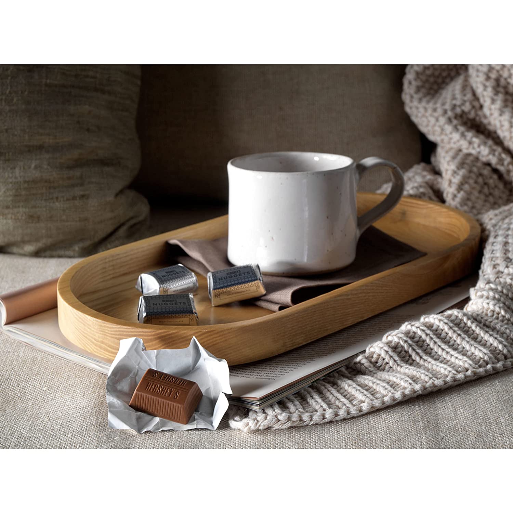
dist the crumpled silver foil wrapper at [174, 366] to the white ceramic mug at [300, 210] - 13.9 centimeters
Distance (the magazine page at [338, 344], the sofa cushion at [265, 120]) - 32.4 centimeters
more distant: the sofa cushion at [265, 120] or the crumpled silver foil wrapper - The sofa cushion
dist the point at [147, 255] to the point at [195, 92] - 23.1 centimeters
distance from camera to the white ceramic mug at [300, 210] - 57.9 centimeters
